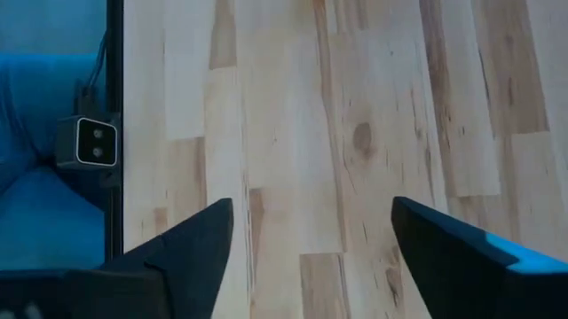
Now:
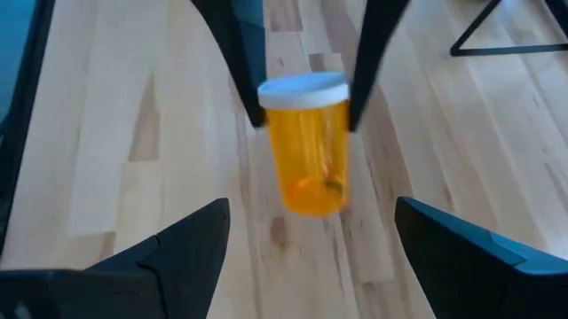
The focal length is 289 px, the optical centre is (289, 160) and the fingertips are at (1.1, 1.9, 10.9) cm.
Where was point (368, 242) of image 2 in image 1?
[471, 152]
